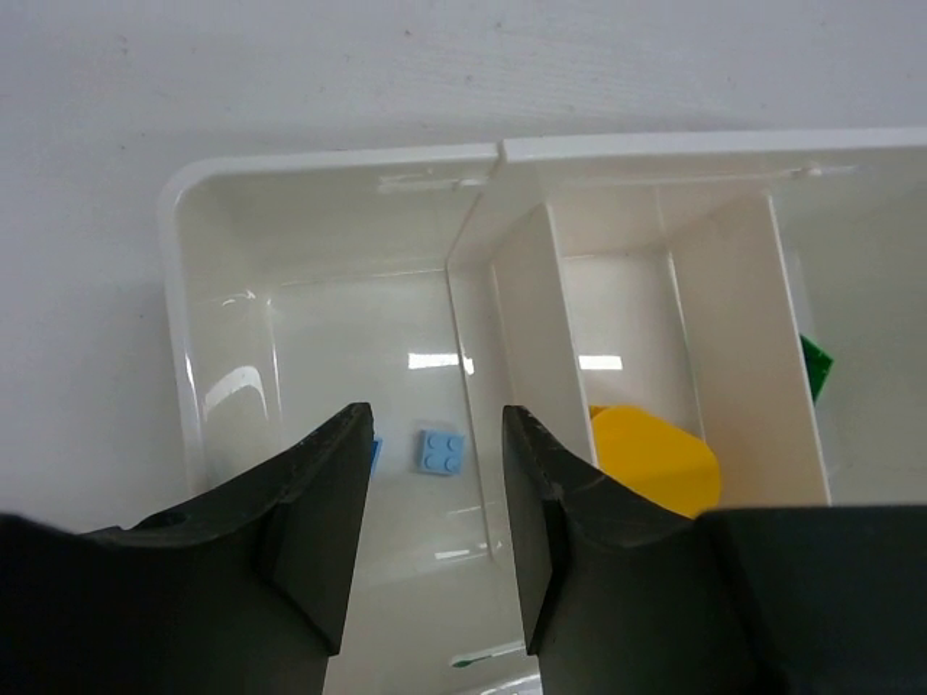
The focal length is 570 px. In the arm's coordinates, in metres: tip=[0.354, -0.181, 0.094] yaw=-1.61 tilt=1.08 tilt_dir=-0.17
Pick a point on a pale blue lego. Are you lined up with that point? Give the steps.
Pale blue lego: pixel (442, 448)
Where the gripper would land if it went straight down: (405, 431)
Gap right in the image ≈ 0.014 m
Gap up in the image ≈ -0.006 m
Image right, in the arm's axes = (cos(yaw), sin(yaw)) = (cos(-1.61), sin(-1.61)) = (-0.039, -0.999)
Image up, in the arm's axes = (-sin(yaw), cos(yaw)) = (0.999, -0.039)
Move = gap right · image right + gap up · image up = 0.014 · (-0.039, -0.999) + (-0.006) · (0.999, -0.039) = (-0.007, -0.014) m
New position = tip + move = (0.354, -0.181) + (-0.007, -0.014) = (0.347, -0.195) m
Length of the move = √((-0.007)² + (-0.014)²) = 0.016 m
Lined up (within 0.02 m)? 0.016 < 0.02, so yes
